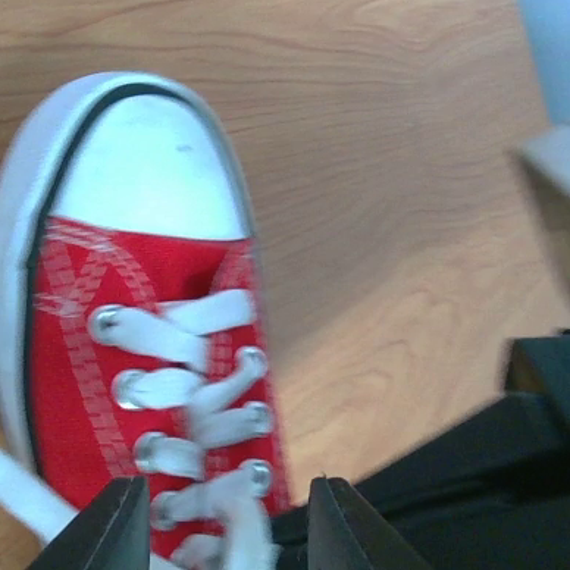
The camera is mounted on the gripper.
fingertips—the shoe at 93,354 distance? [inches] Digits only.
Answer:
2.2
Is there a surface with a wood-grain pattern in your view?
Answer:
Yes, there is.
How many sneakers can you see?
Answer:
You can see one sneaker.
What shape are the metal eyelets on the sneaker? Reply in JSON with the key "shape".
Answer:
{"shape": "round"}
